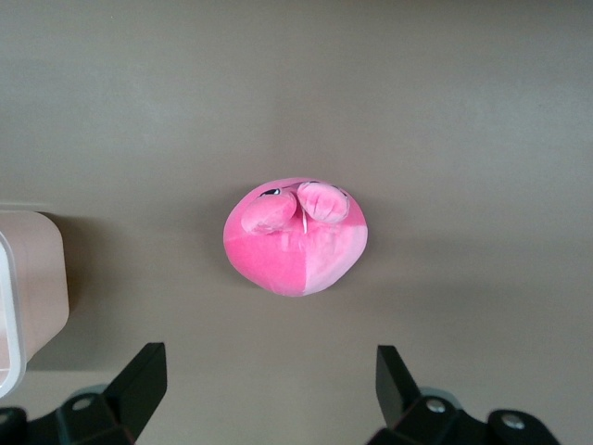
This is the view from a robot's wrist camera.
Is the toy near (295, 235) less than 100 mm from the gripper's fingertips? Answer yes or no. No.
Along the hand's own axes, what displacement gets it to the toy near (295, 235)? Right by 9 mm / up by 21 mm / forward by 227 mm.
